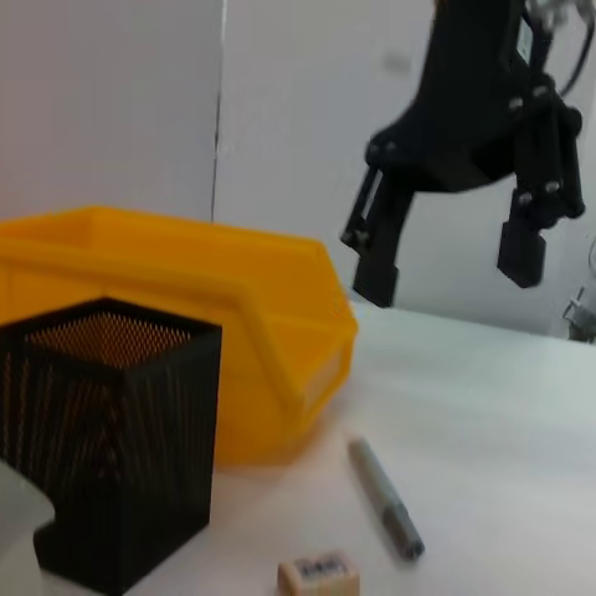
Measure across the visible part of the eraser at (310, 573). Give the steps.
Real size ~ 3.6 cm
Edges: (278, 573), (358, 573)
Apparent size = 358 - 278 = 80 px
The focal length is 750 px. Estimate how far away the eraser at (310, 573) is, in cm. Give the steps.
Depth = focal length * real size / apparent size = 750 * 3.6 / 80 = 33.8 cm
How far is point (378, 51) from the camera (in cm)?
79.1
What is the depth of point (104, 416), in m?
0.31
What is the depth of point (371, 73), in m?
0.80
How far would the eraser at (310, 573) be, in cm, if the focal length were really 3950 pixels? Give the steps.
Depth = focal length * real size / apparent size = 3950 * 3.6 / 80 = 177.8 cm
